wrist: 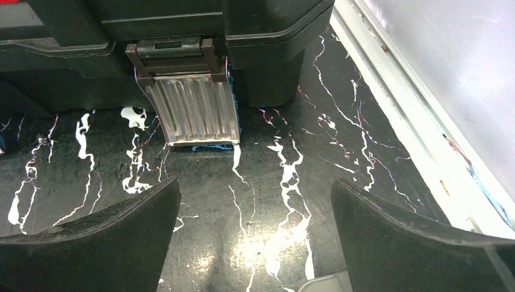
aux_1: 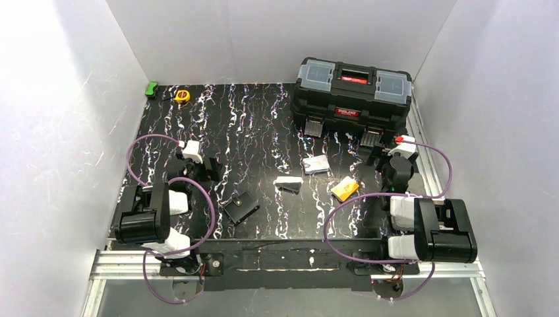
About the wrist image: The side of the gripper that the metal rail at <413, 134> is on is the right.
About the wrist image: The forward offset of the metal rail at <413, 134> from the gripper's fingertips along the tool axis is 88 mm.
